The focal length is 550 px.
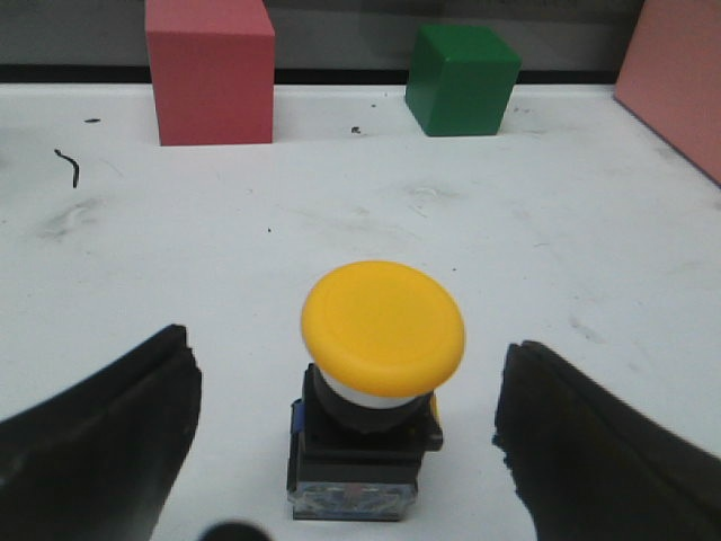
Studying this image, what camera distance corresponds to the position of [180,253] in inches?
9.31

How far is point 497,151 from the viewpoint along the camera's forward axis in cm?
34.0

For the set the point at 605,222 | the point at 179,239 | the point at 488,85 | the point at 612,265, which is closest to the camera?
the point at 179,239

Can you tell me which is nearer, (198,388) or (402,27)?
(198,388)

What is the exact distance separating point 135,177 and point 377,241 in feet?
0.402

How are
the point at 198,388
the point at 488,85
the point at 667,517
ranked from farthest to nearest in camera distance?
1. the point at 488,85
2. the point at 198,388
3. the point at 667,517

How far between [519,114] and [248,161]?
0.194 m

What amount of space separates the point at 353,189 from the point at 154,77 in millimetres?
110

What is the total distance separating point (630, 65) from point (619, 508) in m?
0.386

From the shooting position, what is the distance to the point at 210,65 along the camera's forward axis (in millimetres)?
271

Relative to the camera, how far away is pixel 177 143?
29.5 cm

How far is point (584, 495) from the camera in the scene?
0.086 metres

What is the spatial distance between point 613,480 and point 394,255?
0.180 metres

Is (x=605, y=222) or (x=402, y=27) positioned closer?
(x=605, y=222)

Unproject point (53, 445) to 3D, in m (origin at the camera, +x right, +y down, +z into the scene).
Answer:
(-0.039, 0.026, 0.071)

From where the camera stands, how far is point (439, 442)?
0.480 feet

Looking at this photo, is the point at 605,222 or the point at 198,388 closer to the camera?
the point at 198,388

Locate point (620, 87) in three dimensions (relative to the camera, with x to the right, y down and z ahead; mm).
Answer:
(189, -115, 406)

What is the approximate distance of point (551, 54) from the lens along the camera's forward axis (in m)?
0.408

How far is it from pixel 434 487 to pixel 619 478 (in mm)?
108

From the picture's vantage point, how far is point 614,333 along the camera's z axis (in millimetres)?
236

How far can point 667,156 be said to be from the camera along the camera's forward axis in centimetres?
36.2

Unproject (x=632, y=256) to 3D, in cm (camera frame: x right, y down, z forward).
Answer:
(13.6, 0.6, 27.9)
